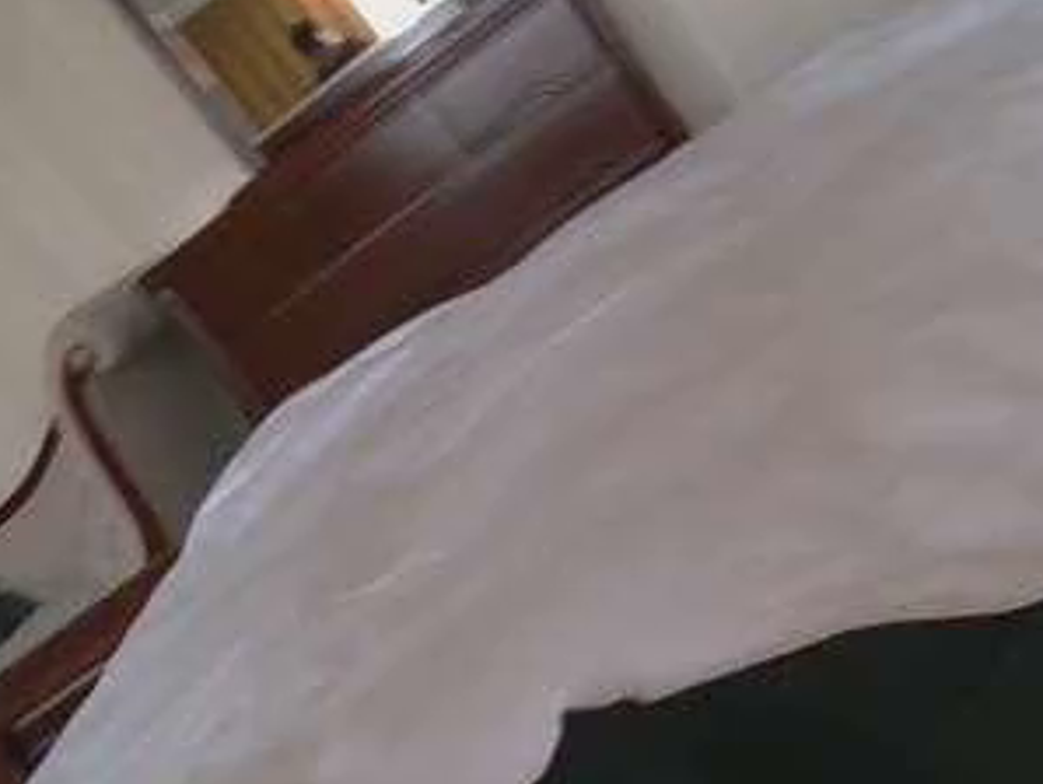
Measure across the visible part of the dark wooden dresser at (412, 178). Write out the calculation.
Real size ≈ 109.0 cm
Edges: (194, 322), (621, 41)
Size in the image = √((621 - 194)² + (322 - 41)²) = 511 px
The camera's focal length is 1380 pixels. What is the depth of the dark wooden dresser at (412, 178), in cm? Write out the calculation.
Depth = focal length × real size / size in the image = 1380 × 109.0 / 511 = 294.4 cm
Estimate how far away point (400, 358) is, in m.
1.377
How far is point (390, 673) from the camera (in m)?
0.646
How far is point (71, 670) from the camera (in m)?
1.663
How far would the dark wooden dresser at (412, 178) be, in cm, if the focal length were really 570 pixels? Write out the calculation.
Depth = focal length × real size / size in the image = 570 × 109.0 / 511 = 121.6 cm
